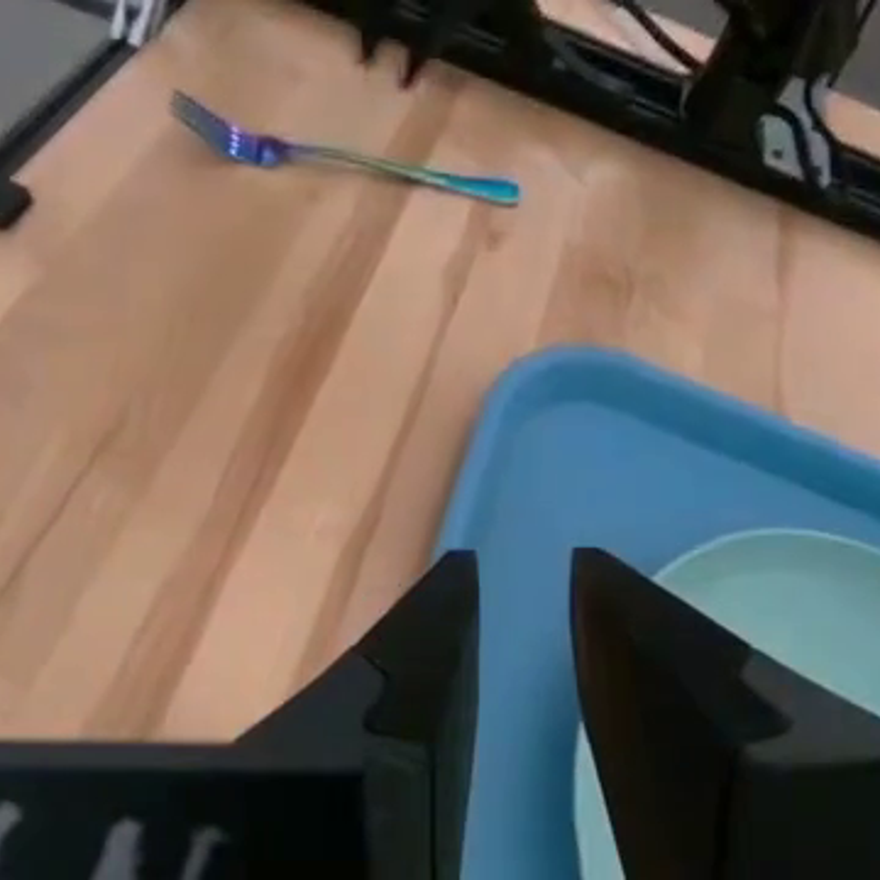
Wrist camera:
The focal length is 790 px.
> Would the tool's pointing direction hit within 5 cm of the fork @ (x=253, y=147)?
No
> Would the tool's pointing direction hit within 2 cm of the handle?
No
> I need to know whether the plate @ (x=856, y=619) is less than 20 cm from the hand's fingertips.
No
> Relative to the gripper, is the tray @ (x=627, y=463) on the left?
No
> How far does the hand need to go straight ahead to be even with the tray? I need it in centimetres.
~26.0 cm
